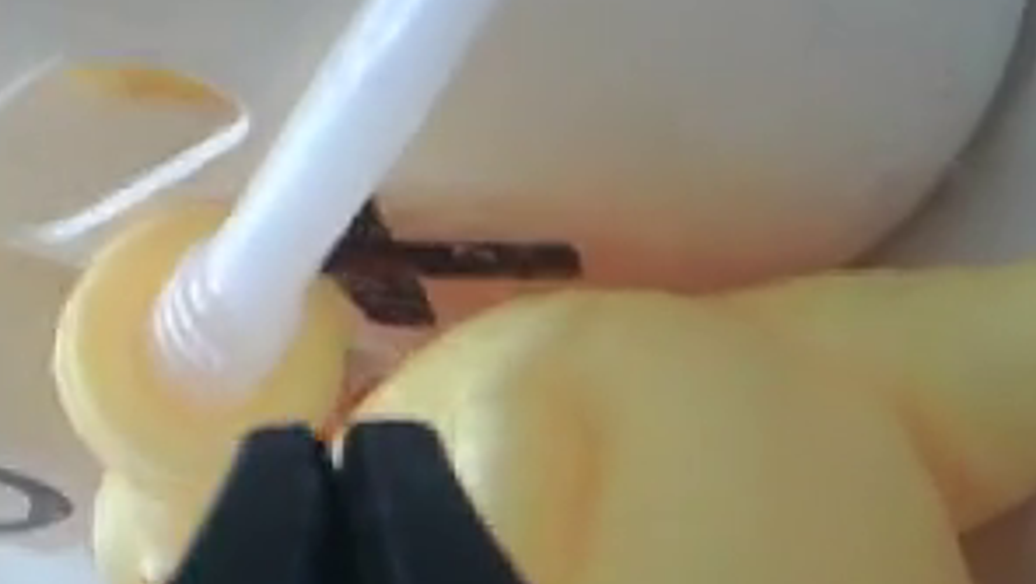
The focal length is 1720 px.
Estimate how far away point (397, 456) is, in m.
0.108
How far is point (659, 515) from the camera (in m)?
0.174
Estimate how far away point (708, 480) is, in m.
0.178
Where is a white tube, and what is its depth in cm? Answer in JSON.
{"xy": [229, 316], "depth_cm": 21.4}
